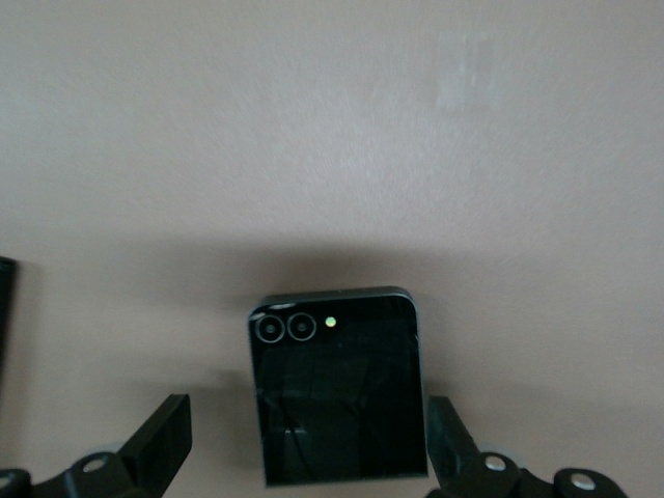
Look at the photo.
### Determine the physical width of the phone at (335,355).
About 6.7 cm.

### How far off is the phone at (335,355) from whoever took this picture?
Around 16.0 cm.

